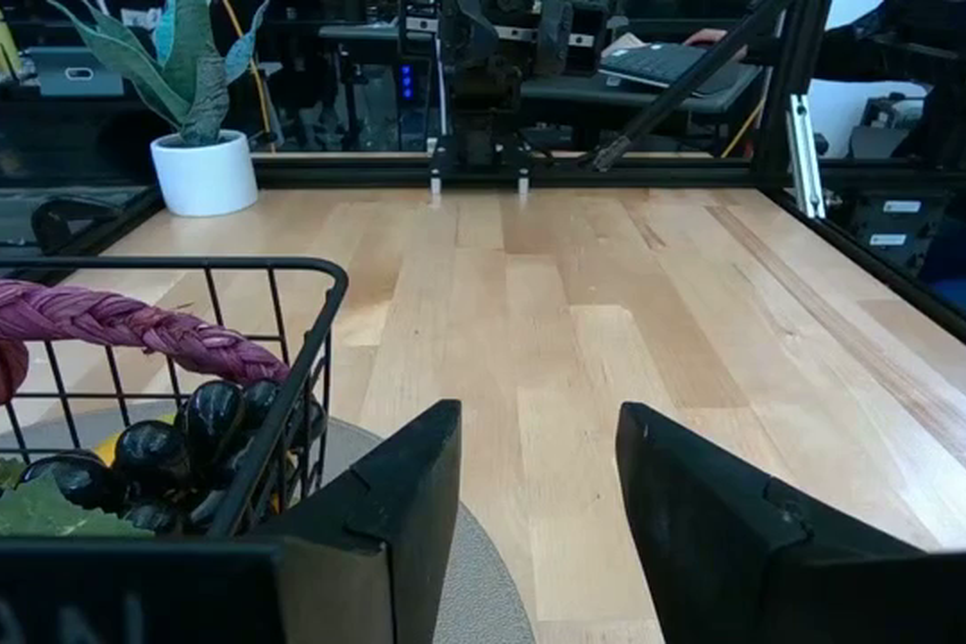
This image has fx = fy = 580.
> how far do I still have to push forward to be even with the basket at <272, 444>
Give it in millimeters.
Approximately 28 mm
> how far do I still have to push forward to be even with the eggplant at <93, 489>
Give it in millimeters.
Approximately 44 mm
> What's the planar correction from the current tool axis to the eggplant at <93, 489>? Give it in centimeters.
Left by 12.6 cm, down by 4.6 cm
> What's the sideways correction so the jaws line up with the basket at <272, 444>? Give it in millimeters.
Left by 64 mm
